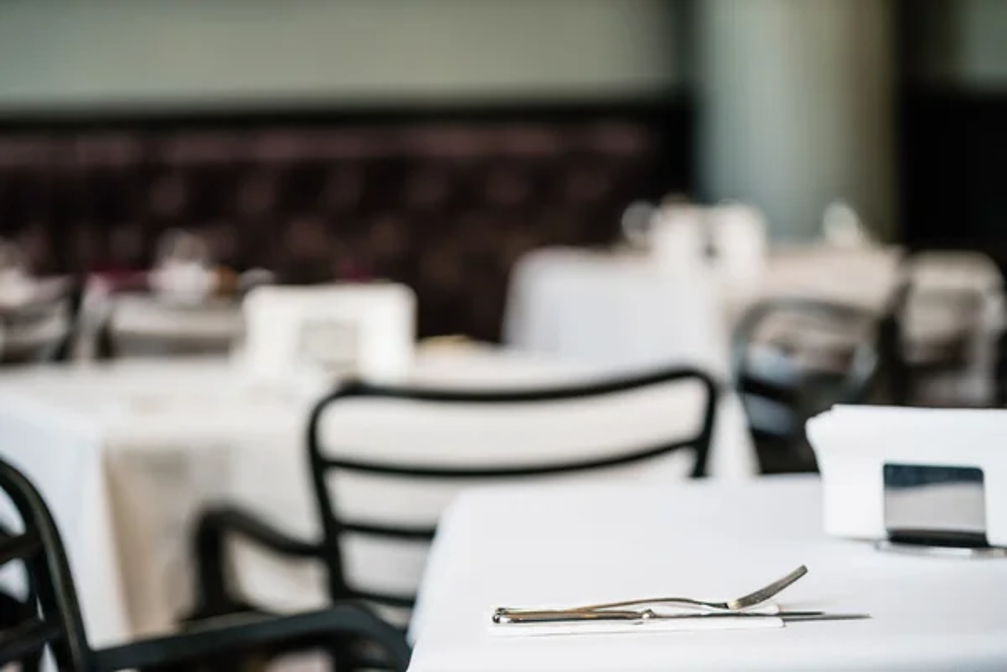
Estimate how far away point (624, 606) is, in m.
1.929
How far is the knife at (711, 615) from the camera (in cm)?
190.3
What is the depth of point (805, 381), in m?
4.052
